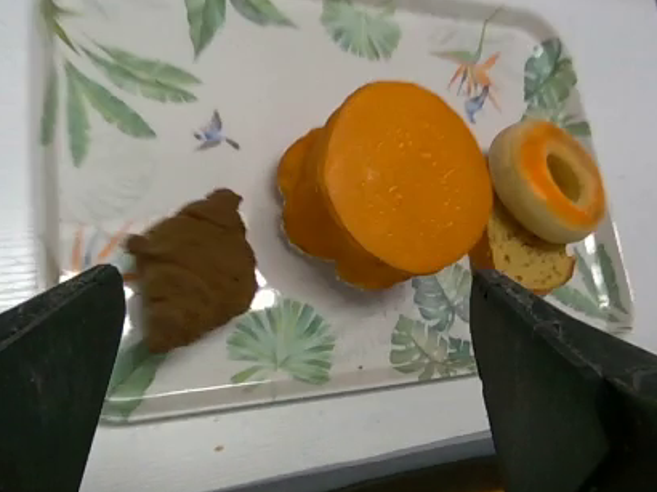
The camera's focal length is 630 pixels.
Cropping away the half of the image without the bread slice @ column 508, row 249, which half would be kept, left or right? right
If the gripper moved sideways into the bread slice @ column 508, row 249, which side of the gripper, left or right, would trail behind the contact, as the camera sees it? left
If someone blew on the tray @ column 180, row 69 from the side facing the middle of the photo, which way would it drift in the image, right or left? left
